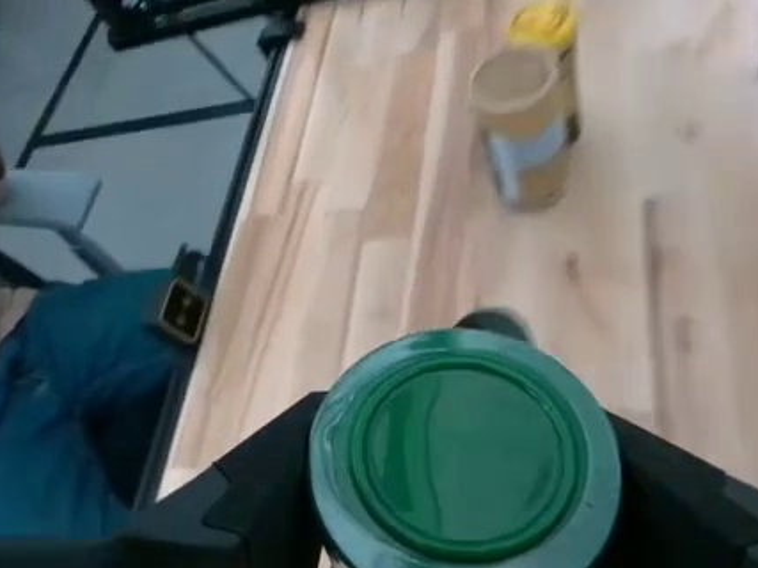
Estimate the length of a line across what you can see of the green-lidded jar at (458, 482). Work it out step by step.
Physical span ≈ 4.1 cm
Edge pixels: (311, 482), (618, 482)
Span in pixels = 618 − 311 = 307 px
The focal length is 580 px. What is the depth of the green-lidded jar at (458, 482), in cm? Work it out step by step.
Distance = focal length × physical span / span in pixels = 580 × 4.1 / 307 = 7.7 cm
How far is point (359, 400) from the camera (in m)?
0.086
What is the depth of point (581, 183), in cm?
45.3
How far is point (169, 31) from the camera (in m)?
0.753
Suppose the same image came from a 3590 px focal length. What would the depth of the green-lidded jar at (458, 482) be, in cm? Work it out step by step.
Distance = focal length × physical span / span in pixels = 3590 × 4.1 / 307 = 47.9 cm
